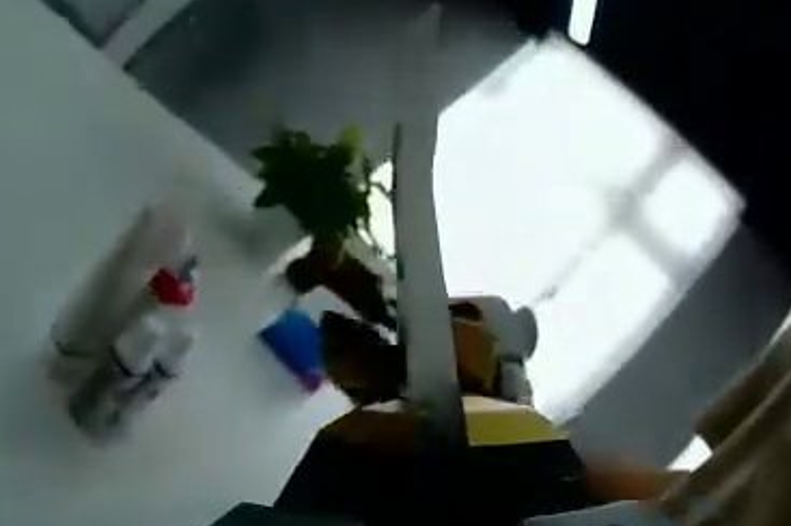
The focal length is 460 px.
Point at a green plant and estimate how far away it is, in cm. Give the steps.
Pixel: (320, 180)
Endpoints: (311, 138), (315, 250)
Size in pixels = sqrt((315 - 311)^2 + (250 - 138)^2) = 112 px
Real size ≈ 27.9 cm
Depth = focal length * real size / size in pixels = 460 * 27.9 / 112 = 114.6 cm
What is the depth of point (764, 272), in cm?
217.7
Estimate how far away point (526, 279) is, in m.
2.35
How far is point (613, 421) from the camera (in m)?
2.07
